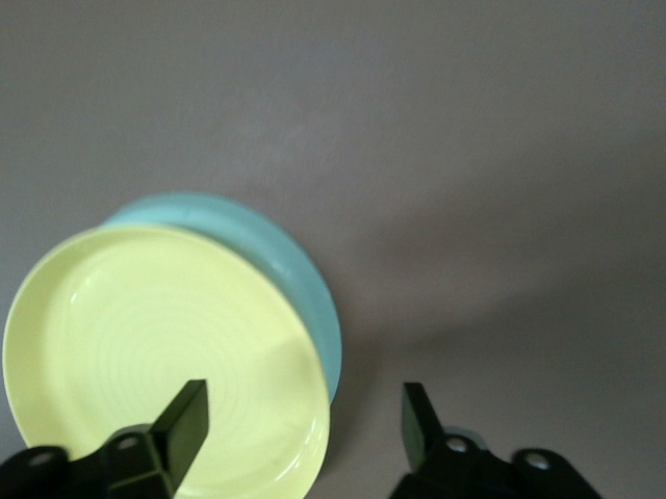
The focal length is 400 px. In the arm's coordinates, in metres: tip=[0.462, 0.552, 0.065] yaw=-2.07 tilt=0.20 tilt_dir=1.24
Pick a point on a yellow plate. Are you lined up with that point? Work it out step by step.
Yellow plate: at (128, 312)
Going straight down, the gripper lands at: (337, 340)
Error right in the image: about -0.122 m
Error up in the image: about 0.014 m
Image right, in the arm's axes = (cos(yaw), sin(yaw)) = (cos(-2.07), sin(-2.07)) = (-0.479, -0.878)
Image up, in the arm's axes = (-sin(yaw), cos(yaw)) = (0.878, -0.479)
Move = error right * image right + error up * image up = -0.122 * (-0.479, -0.878) + 0.014 * (0.878, -0.479) = (0.071, 0.100) m
Target = tip + move = (0.462, 0.552) + (0.071, 0.100) = (0.533, 0.652) m
Length of the move = sqrt(0.071^2 + 0.100^2) = 0.123 m
Lined up (within 0.02 m)? 0.123 >= 0.02, so no
